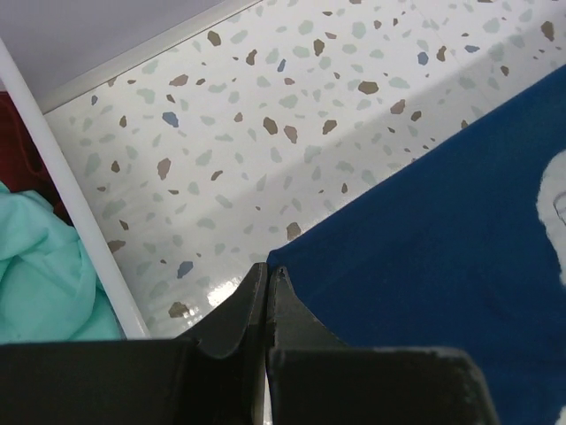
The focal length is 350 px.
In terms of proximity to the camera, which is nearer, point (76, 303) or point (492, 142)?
point (76, 303)

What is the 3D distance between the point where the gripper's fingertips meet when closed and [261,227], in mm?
190

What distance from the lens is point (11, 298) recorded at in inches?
10.39

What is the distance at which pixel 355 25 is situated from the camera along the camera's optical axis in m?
0.38

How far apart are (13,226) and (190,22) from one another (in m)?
0.27

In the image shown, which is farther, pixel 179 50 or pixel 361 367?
pixel 179 50

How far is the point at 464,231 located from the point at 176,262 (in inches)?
10.44

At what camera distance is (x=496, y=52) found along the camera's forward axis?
1.233 ft

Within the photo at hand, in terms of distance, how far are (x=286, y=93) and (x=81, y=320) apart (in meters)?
0.28

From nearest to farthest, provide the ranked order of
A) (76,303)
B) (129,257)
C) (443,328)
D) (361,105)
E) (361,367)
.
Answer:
(361,367)
(76,303)
(443,328)
(129,257)
(361,105)

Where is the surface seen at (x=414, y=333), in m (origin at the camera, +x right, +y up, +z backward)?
(0.106, -0.100, -0.290)

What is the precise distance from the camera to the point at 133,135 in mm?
351

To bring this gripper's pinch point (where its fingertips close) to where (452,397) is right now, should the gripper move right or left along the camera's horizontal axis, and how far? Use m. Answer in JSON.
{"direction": "right", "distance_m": 0.023}

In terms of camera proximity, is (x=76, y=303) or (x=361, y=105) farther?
(x=361, y=105)

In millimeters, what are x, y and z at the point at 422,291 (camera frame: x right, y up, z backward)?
(114, -65, -293)

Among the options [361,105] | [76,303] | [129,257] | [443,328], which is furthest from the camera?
[361,105]

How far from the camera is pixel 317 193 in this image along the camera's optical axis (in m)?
0.34

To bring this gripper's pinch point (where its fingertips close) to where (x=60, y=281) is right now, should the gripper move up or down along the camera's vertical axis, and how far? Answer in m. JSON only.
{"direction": "down", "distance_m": 0.022}

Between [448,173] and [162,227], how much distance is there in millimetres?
270

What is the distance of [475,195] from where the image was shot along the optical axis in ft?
0.99

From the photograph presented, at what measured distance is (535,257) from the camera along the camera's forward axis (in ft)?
1.01

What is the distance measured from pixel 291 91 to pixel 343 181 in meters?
0.11

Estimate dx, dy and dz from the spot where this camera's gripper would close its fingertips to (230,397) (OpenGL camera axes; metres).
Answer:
(-0.001, -0.003, 0.096)

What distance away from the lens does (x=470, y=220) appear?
0.989ft

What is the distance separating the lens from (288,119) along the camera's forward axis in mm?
357

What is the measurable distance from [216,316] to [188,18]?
1.283 ft

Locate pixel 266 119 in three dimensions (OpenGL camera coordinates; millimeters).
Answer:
(-23, 100, -357)
